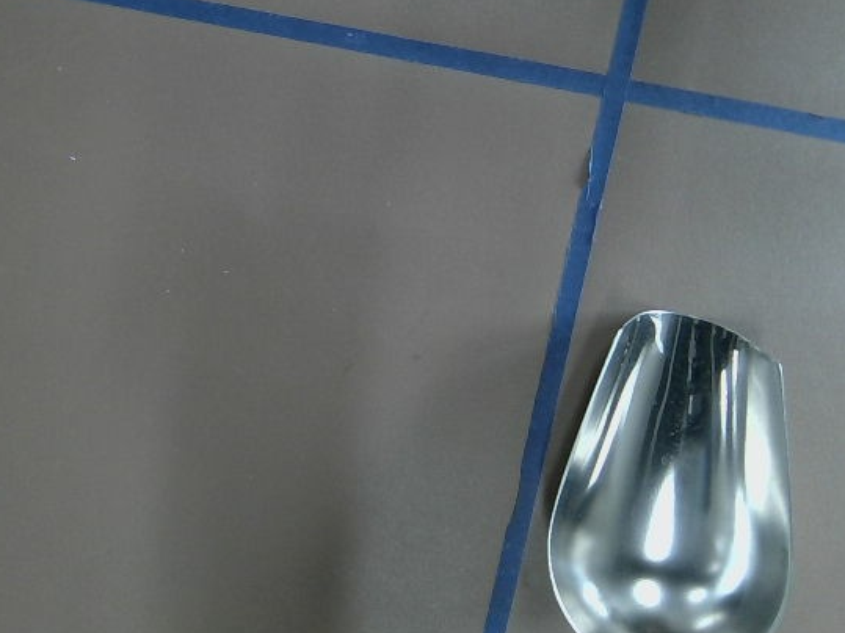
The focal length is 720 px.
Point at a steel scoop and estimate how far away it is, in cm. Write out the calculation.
Pixel: (668, 530)
Edges: (560, 488), (787, 488)
Size in the image = 787 − 560 = 227 px
True size ≈ 9.6 cm
Distance = focal length × true size / size in the image = 720 × 9.6 / 227 = 30.4 cm
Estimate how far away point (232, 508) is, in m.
0.344
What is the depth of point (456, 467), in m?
0.336
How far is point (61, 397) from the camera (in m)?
0.348
